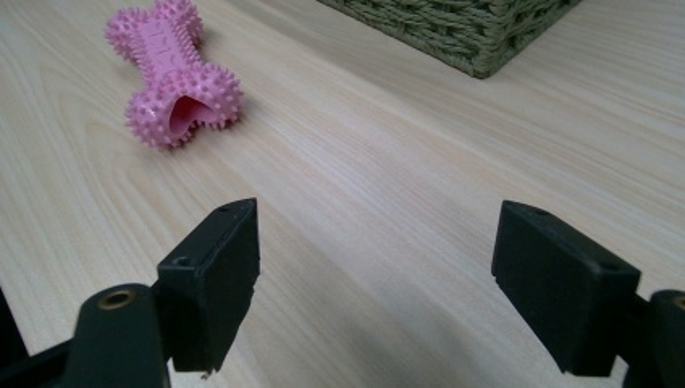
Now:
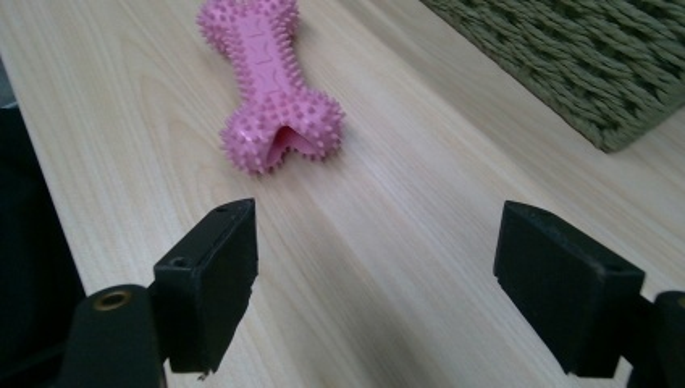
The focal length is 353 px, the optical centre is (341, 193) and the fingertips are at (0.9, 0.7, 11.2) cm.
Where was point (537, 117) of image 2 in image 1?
[418, 63]
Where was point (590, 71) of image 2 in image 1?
[443, 9]
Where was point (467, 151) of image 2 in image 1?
[360, 99]
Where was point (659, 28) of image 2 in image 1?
out of view
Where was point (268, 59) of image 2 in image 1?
[166, 49]
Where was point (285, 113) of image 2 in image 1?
[181, 85]
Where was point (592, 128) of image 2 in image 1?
[463, 60]
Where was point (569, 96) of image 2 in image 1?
[437, 37]
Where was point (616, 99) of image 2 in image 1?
[468, 27]
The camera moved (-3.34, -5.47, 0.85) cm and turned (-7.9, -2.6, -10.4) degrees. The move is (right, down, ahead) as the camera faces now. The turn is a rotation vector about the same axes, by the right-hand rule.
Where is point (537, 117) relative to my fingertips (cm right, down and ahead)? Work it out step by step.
Same point in image 1: (418, 63)
Lens distortion: small
Without the rotation = (418, 63) rotated by (7.9, 2.6, 10.4) degrees = (469, 22)
Shift in y = 22 − 117 = -95 px
Pixels from centre = 22 − 193 = -171 px
Depth = (focal length × move down − pixels from centre × move ahead) / shift = (353 × (-5.47) − (-171) × 0.85) / (-95) = (-1930.91 − (-145.35)) / (-95) = -1785.56 / (-95) = 18.8 cm
Right of the camera = (x − centre x) × depth / focal length = (537 − 341) × 18.8 / 353 = 10.4 cm
Down from the camera = (y − centre y) × depth / focal length = (117 − 193) × 18.8 / 353 = -4.0 cm
Offset = (right, down, depth) − fingertips = (10.4, -4.0, 18.8) − (0.9, 0.7, 11.2) = (9.5, -4.7, 7.6) cm
Is that point where the fingertips would close? no
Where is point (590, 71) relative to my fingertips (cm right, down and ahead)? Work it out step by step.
Same point in image 1: (443, 9)
Lens distortion: small
Without the rotation = (443, 9) rotated by (7.9, 2.6, 10.4) degrees = (510, -36)
Shift in y = -36 − 71 = -107 px
Pixels from centre = -36 − 193 = -229 px
Depth = (focal length × move down − pixels from centre × move ahead) / shift = (353 × (-5.47) − (-229) × 0.85) / (-107) = (-1930.91 − (-194.65)) / (-107) = -1736.26 / (-107) = 16.2 cm
Right of the camera = (x − centre x) × depth / focal length = (590 − 341) × 16.2 / 353 = 11.4 cm
Down from the camera = (y − centre y) × depth / focal length = (71 − 193) × 16.2 / 353 = -5.6 cm
Offset = (right, down, depth) − fingertips = (11.4, -5.6, 16.2) − (0.9, 0.7, 11.2) = (10.5, -6.3, 5.0) cm
Is that point where the fingertips would close? no
